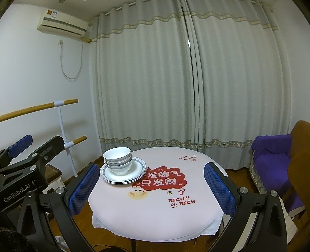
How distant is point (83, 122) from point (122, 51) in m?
1.172

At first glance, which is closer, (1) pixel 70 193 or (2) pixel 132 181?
(1) pixel 70 193

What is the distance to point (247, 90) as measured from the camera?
100.8cm

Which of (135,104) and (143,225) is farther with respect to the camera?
(135,104)

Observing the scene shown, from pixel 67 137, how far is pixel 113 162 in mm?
1447

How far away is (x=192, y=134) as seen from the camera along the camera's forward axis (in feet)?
4.590

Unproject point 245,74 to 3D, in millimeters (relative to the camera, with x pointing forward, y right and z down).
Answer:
(965, 933, -528)

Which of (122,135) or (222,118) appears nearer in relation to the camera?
(222,118)

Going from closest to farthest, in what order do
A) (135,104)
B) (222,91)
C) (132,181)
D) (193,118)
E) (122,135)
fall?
(132,181), (222,91), (193,118), (135,104), (122,135)

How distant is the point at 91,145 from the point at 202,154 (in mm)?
1796

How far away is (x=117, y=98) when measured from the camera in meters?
1.575

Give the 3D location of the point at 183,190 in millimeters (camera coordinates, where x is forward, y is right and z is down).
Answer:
(396, 102, 228)

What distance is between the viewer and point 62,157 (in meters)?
1.277

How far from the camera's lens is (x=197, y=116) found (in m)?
1.286

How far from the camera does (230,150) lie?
1.306m

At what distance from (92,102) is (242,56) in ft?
7.088

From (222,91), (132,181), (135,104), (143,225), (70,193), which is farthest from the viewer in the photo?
(135,104)

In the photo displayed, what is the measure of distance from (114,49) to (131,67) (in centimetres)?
38.5

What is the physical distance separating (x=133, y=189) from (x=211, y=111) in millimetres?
1128

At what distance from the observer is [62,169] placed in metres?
1.259

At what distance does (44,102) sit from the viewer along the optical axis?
1068 mm

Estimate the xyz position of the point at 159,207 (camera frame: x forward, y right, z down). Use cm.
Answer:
(33.1, 1.8, 25.3)

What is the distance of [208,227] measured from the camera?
0.234 m
